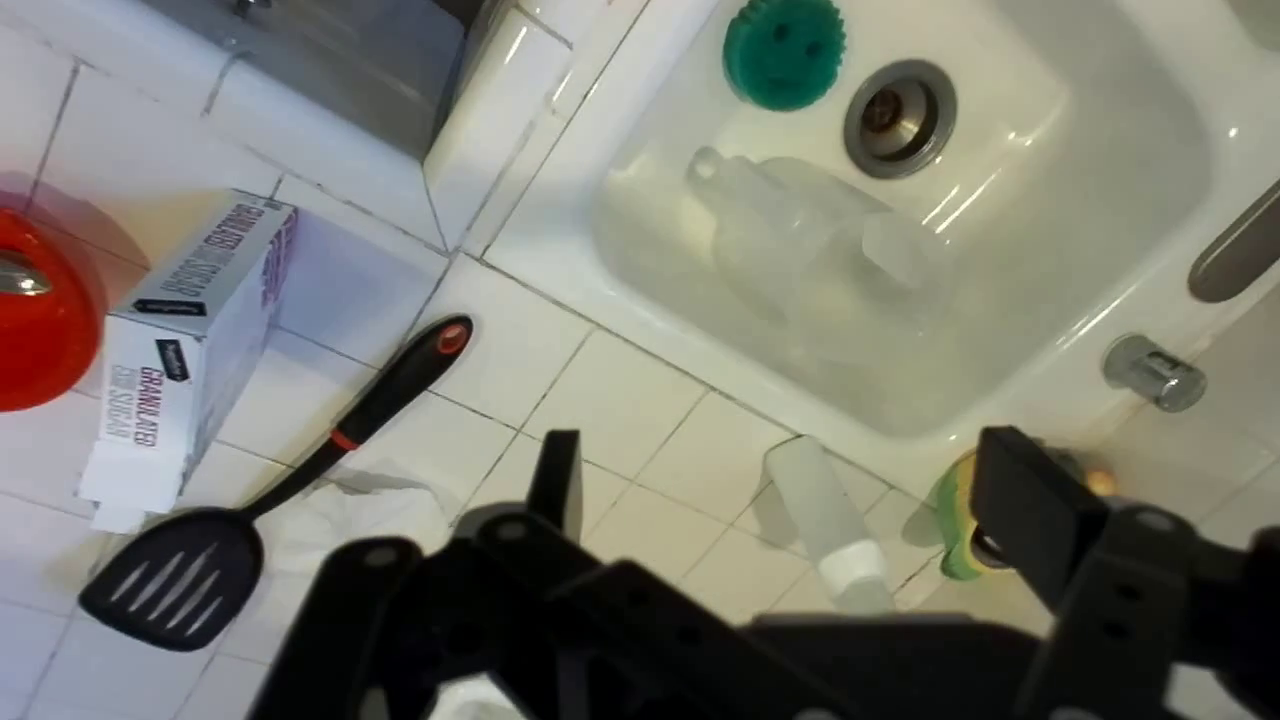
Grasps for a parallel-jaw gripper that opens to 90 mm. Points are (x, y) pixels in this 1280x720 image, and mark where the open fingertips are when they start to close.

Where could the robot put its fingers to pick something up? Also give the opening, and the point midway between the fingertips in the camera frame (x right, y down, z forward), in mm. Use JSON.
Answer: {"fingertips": [[97, 365], [240, 395]], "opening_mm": 62, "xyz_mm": [-229, 7, 354]}

